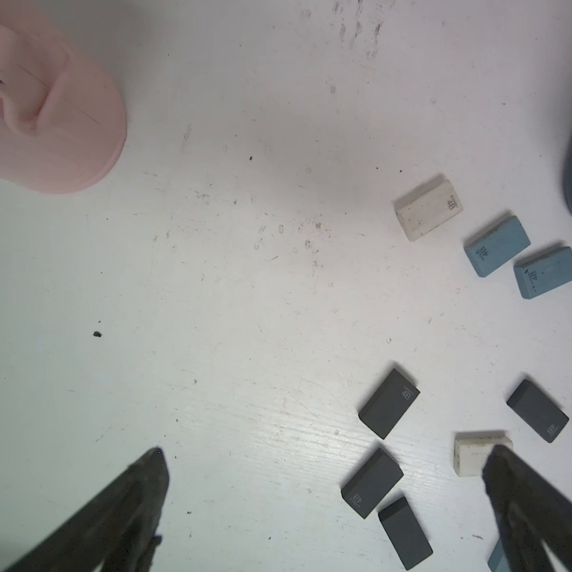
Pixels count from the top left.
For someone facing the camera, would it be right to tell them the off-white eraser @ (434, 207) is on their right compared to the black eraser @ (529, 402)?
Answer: yes
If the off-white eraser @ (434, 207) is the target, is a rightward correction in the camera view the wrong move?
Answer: no
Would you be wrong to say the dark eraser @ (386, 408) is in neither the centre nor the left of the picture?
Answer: no
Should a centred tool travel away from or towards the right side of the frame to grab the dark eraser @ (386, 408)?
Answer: towards
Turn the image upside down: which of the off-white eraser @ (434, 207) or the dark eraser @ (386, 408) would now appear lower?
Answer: the off-white eraser
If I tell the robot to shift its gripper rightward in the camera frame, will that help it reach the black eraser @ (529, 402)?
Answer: yes
